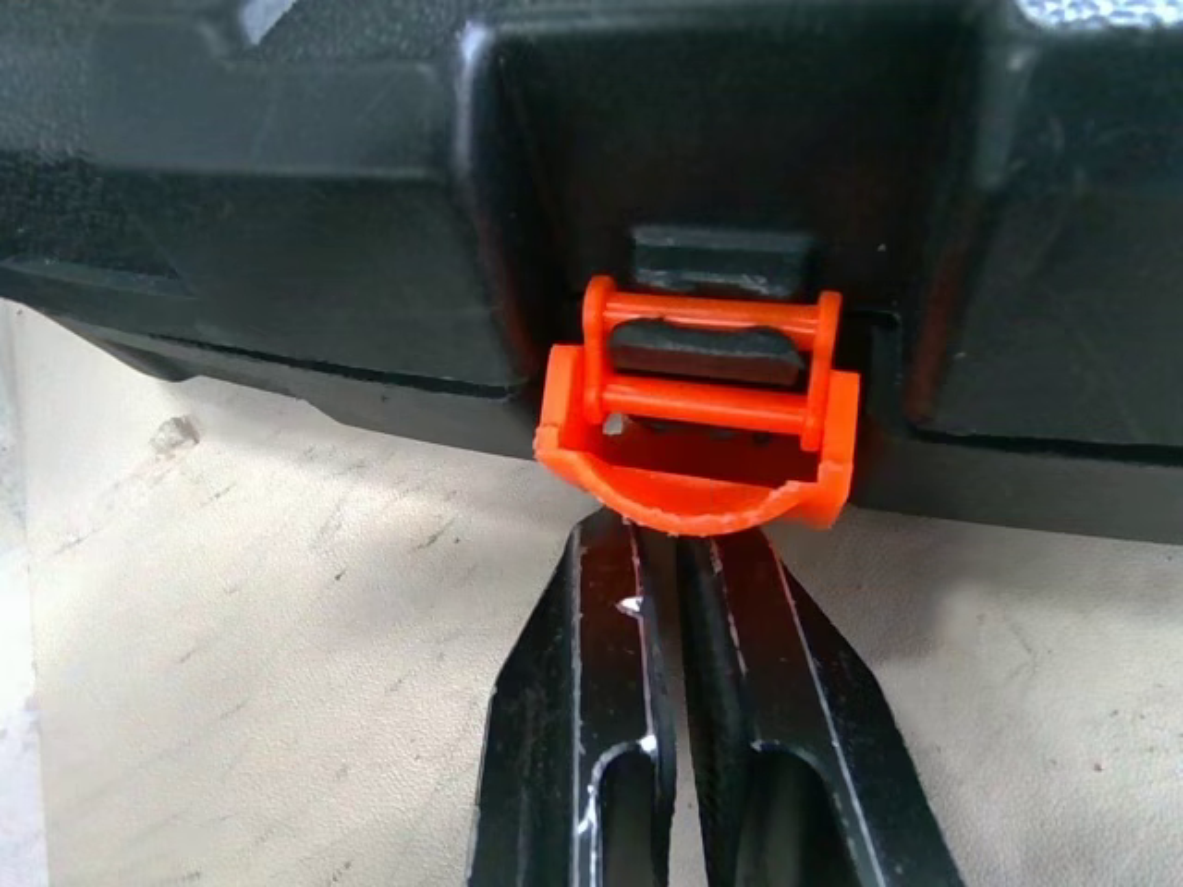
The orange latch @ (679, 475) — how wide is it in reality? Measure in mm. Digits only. 27
